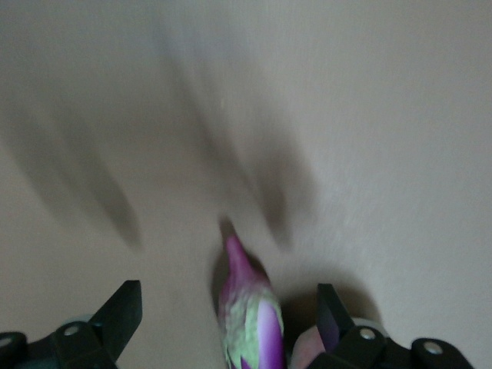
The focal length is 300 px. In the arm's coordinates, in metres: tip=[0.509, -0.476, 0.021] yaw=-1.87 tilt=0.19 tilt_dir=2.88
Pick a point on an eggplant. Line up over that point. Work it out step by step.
Eggplant: at (250, 308)
Going straight down, the gripper lands at: (230, 292)
Error right in the image ≈ 0.011 m
Error up in the image ≈ -0.005 m
Image right, in the arm's axes = (cos(yaw), sin(yaw)) = (cos(-1.87), sin(-1.87)) = (-0.295, -0.956)
Image up, in the arm's axes = (-sin(yaw), cos(yaw)) = (0.956, -0.295)
Move = error right * image right + error up * image up = 0.011 * (-0.295, -0.956) + (-0.005) * (0.956, -0.295) = (-0.008, -0.009) m
Target = tip + move = (0.509, -0.476) + (-0.008, -0.009) = (0.501, -0.485) m
Distance to move = sqrt((-0.008)^2 + (-0.009)^2) = 0.012 m
Lined up before the move (within 0.02 m)? 0.012 < 0.02, so yes
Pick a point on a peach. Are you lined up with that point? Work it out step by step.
Peach: at (307, 350)
Going straight down, the gripper lands at: (230, 292)
Error right in the image ≈ 0.044 m
Error up in the image ≈ -0.033 m
Image right, in the arm's axes = (cos(yaw), sin(yaw)) = (cos(-1.87), sin(-1.87)) = (-0.295, -0.956)
Image up, in the arm's axes = (-sin(yaw), cos(yaw)) = (0.956, -0.295)
Move = error right * image right + error up * image up = 0.044 * (-0.295, -0.956) + (-0.033) * (0.956, -0.295) = (-0.045, -0.032) m
Target = tip + move = (0.509, -0.476) + (-0.045, -0.032) = (0.464, -0.508) m
Distance to move = sqrt((-0.045)^2 + (-0.032)^2) = 0.055 m
Lined up (within 0.02 m)? 0.055 >= 0.02, so no
